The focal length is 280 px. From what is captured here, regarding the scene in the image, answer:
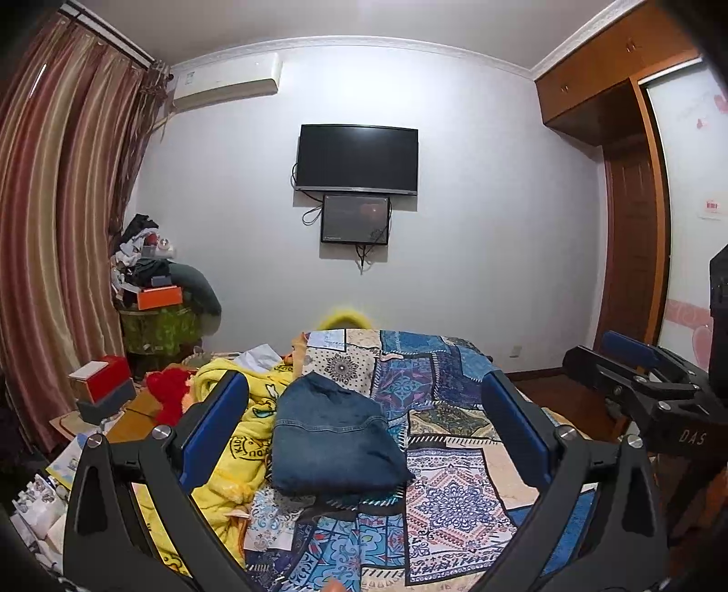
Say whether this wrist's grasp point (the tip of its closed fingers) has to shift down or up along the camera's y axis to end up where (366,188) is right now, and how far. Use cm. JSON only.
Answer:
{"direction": "up", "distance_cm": 64.3}

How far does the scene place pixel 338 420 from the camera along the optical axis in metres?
0.521

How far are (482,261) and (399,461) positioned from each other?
5.151 ft

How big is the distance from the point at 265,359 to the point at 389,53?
6.878 ft

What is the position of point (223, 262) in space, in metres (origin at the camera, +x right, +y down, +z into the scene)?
(-0.924, -0.201, 1.656)

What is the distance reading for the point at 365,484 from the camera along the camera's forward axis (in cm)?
38.7

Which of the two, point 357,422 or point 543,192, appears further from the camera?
point 543,192

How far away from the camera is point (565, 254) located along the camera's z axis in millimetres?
1732

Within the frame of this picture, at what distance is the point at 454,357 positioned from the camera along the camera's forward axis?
919mm

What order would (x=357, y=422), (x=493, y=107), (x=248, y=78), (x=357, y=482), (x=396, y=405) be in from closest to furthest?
(x=357, y=482) → (x=357, y=422) → (x=396, y=405) → (x=248, y=78) → (x=493, y=107)

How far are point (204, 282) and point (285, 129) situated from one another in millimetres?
1095

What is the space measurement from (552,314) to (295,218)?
6.501ft

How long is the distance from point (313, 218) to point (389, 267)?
1.823 ft

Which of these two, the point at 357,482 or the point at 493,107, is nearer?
the point at 357,482

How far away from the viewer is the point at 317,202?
5.323 ft

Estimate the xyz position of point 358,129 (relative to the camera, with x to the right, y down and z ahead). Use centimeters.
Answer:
(-3.5, -98.8, 148.4)

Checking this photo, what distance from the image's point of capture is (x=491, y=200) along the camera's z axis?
1.651 metres

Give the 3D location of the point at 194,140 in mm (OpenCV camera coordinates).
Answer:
(-1212, -1092, 1498)

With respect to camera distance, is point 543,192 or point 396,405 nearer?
point 396,405

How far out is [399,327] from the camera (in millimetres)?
1781

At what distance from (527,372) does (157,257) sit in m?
2.721

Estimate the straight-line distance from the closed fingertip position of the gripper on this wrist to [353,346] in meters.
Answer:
0.803

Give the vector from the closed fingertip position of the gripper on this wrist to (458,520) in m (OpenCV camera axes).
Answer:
(0.143, 0.310, 0.171)

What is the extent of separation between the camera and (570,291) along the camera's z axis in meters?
1.787

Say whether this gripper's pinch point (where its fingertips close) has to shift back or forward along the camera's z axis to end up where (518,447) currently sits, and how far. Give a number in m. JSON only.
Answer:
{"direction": "back", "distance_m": 0.056}

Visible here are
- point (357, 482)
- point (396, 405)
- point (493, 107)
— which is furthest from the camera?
point (493, 107)

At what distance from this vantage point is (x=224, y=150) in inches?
60.26
